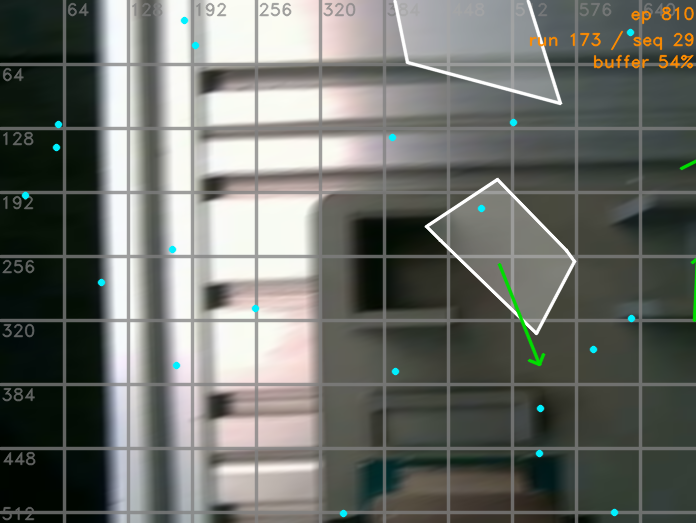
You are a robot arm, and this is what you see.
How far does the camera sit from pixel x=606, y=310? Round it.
~24 centimetres.
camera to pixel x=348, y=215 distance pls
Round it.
~21 centimetres.
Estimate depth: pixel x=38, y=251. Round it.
~115 centimetres.
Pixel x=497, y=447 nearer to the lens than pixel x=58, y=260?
Yes.
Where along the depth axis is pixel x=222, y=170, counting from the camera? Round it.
~26 centimetres.
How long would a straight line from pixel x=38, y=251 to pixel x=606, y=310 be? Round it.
~108 centimetres.
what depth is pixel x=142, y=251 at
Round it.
~26 centimetres.
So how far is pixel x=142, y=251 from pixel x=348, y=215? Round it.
~9 centimetres.
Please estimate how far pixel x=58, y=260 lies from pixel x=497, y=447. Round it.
~105 centimetres.
